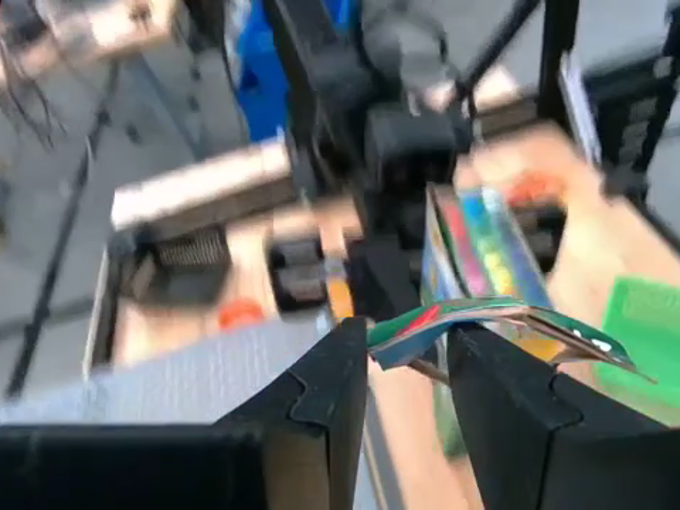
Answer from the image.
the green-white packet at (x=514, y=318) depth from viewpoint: 11 cm.
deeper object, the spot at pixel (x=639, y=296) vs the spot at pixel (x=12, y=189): The spot at pixel (x=12, y=189).
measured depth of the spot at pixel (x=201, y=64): 305 cm.
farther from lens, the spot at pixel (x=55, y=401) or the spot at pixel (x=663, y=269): The spot at pixel (x=55, y=401).
